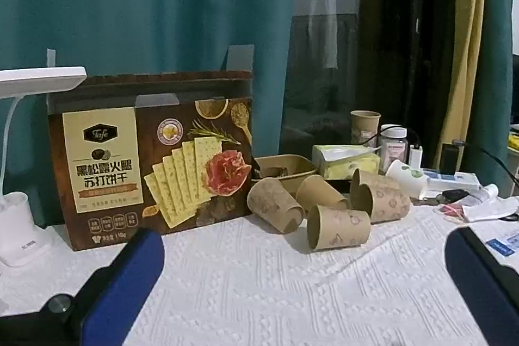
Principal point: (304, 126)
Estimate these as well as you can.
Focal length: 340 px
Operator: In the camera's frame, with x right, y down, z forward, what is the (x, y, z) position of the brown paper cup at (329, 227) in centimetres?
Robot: (3.8, 13.5, 46.8)
